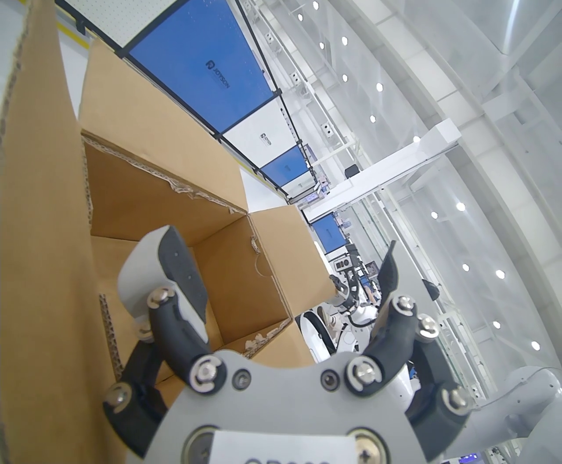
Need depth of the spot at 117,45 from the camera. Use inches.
The spot at 117,45 has a depth from the camera of 62.4 inches.
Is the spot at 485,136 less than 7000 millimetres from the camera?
Yes.
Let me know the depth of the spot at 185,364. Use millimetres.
The depth of the spot at 185,364 is 66 millimetres.
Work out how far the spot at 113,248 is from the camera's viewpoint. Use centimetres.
Measured from the camera, the spot at 113,248 is 30.3 centimetres away.
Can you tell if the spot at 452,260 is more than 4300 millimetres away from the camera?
Yes.
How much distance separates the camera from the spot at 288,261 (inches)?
Relative to the camera, the spot at 288,261 sits at a depth of 17.6 inches.
